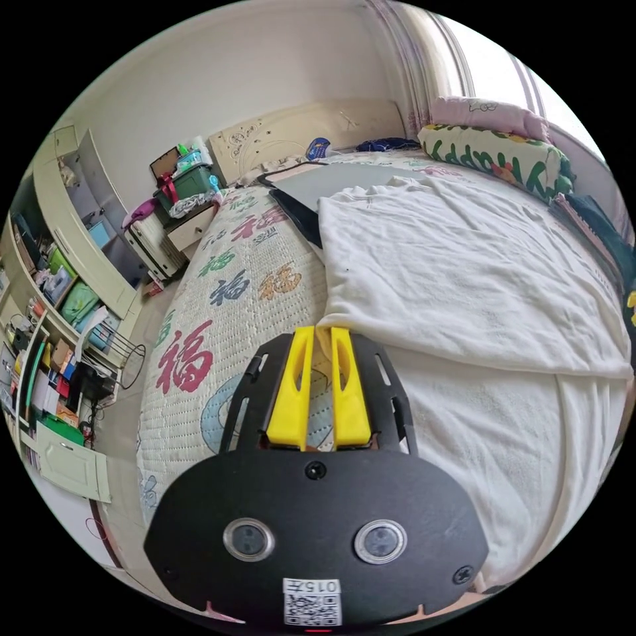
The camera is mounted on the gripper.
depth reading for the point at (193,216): 1.36m.
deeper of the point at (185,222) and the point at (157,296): The point at (157,296).
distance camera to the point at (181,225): 1.36m.
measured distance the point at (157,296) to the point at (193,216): 1.31m.
